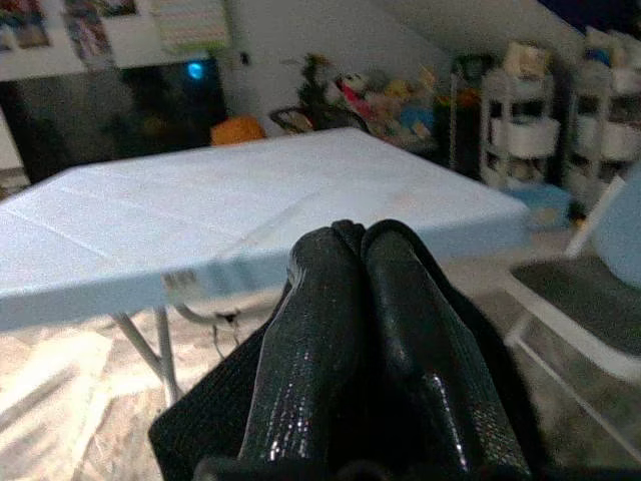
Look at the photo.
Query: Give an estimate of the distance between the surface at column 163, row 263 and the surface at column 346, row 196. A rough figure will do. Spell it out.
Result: twenty-three centimetres
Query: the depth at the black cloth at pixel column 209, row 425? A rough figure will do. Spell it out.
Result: eight centimetres
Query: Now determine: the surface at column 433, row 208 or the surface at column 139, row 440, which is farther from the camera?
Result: the surface at column 139, row 440
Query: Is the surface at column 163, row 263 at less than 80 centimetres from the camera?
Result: yes
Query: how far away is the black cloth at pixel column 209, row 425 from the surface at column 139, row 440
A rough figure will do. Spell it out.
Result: one hundred twenty centimetres
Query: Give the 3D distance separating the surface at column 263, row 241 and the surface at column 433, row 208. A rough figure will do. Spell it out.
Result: eighteen centimetres
